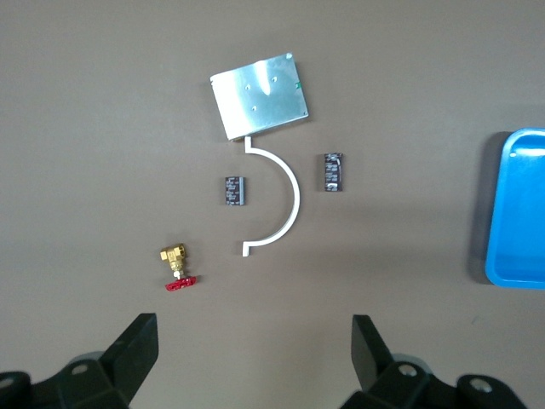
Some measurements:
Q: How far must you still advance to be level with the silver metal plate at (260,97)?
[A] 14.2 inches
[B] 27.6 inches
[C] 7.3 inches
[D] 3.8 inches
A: [A]
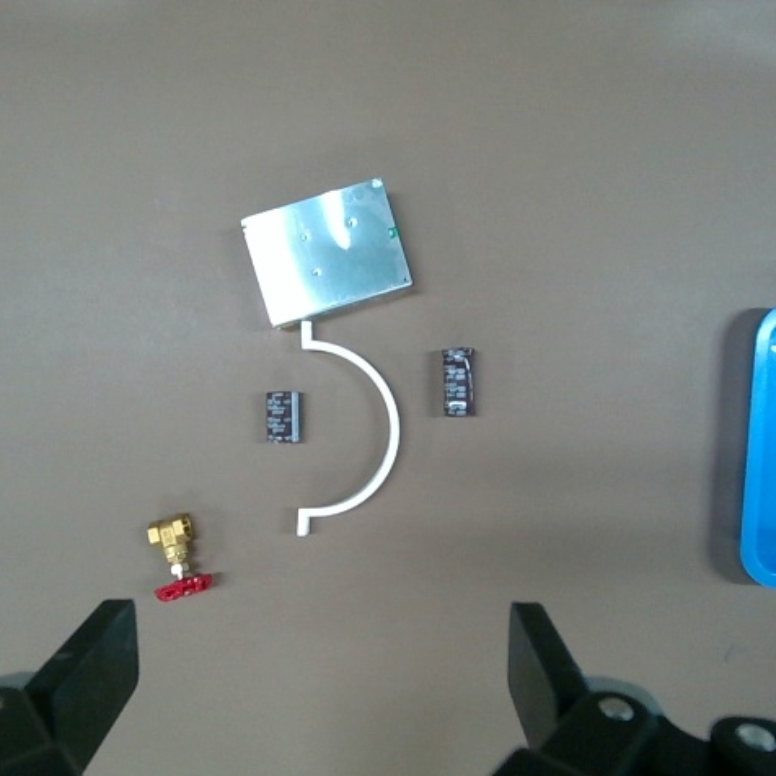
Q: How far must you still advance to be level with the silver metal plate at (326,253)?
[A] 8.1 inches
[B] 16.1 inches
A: [B]
